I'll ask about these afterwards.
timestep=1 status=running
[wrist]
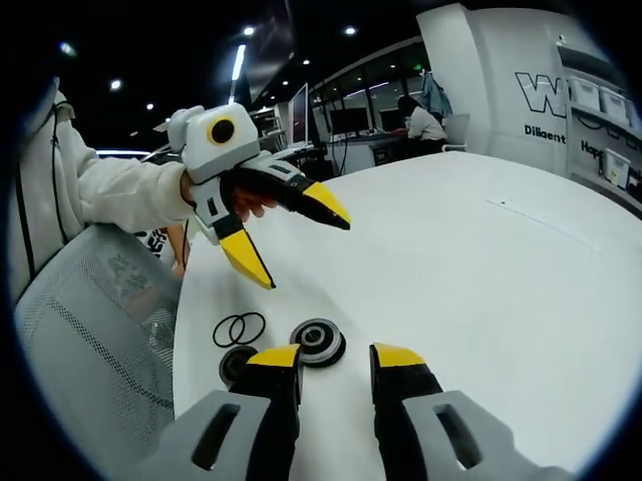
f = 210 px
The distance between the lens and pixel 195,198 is 16.0 cm.
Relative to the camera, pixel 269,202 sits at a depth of 21.3 cm.
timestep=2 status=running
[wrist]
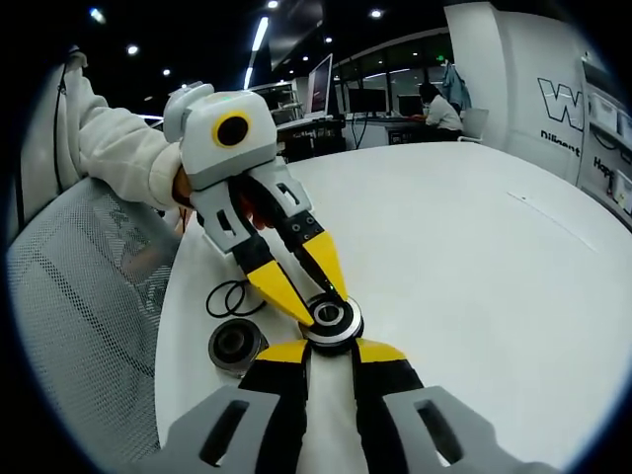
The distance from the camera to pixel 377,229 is 23.3 cm.
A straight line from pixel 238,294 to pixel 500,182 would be 52.5 cm long.
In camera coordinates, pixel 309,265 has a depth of 14.3 cm.
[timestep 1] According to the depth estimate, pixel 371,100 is 347.1 cm from the camera.
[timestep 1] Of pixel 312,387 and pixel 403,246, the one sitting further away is pixel 403,246.
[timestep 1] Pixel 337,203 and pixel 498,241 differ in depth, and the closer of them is pixel 337,203.
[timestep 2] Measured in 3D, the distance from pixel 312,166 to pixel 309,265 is 40.8 cm.
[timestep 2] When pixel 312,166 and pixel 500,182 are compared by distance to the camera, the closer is pixel 500,182.
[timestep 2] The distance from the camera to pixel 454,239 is 19.9 cm.
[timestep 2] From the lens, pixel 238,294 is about 17.6 cm away.
